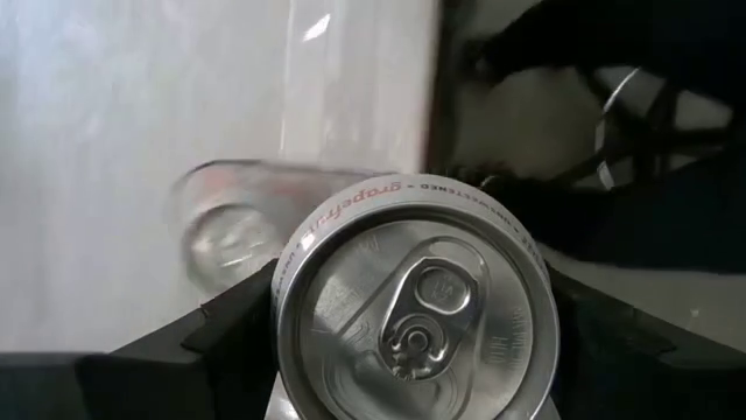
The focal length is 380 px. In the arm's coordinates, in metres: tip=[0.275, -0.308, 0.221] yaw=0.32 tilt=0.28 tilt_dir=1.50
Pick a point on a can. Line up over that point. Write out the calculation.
Can: at (415, 315)
Spot straight below the gripper: (410, 279)
Offset right in the image: about -0.004 m
Offset up in the image: about -0.001 m
Image right, in the arm's axes = (cos(yaw), sin(yaw)) = (cos(0.32), sin(0.32)) = (0.949, 0.315)
Image up, in the arm's axes = (-sin(yaw), cos(yaw)) = (-0.315, 0.949)
Move = offset right * image right + offset up * image up = -0.004 * (0.949, 0.315) + (-0.001) * (-0.315, 0.949) = (-0.003, -0.002) m
New position = tip + move = (0.275, -0.308) + (-0.003, -0.002) = (0.272, -0.310) m
Distance to move = sqrt((-0.003)^2 + (-0.002)^2) = 0.004 m
Lined up before moving (within 0.02 m)? 0.004 < 0.02, so yes
